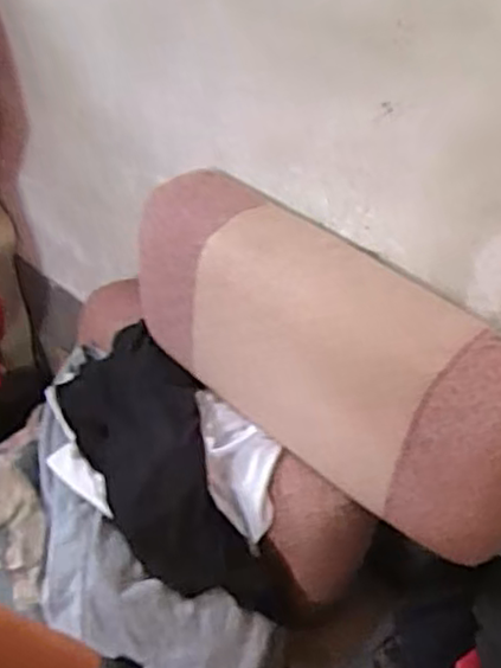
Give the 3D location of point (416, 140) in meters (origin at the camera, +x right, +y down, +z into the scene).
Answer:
(0.171, -0.200, 0.781)

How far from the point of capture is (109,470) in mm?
1046

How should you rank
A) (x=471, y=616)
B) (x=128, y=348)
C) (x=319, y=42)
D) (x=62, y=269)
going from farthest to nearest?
1. (x=62, y=269)
2. (x=128, y=348)
3. (x=471, y=616)
4. (x=319, y=42)

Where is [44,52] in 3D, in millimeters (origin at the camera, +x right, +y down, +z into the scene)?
(-325, -444, 1212)

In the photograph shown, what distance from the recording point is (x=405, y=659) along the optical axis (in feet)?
2.989

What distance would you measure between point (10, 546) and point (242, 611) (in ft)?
1.014

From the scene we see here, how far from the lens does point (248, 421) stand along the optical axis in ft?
3.346

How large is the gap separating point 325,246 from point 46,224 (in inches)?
28.08

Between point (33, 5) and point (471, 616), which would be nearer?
point (471, 616)

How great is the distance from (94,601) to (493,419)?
50.9 cm

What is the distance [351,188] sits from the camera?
0.871 m

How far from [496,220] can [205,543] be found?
51.5cm

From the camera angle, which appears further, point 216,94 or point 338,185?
point 216,94

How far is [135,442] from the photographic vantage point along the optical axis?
1.038 metres

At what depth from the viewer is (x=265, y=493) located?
976 millimetres

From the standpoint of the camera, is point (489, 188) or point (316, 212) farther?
point (316, 212)

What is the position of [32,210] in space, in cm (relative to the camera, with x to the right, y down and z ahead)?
(-39.5, -22.6, 141.7)

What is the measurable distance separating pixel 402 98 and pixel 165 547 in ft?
1.950

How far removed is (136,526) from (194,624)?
0.444ft

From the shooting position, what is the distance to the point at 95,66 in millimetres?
1172

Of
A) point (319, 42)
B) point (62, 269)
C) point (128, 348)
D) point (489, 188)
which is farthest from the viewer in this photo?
point (62, 269)

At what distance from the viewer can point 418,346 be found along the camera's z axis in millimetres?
772

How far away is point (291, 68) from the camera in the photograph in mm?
874
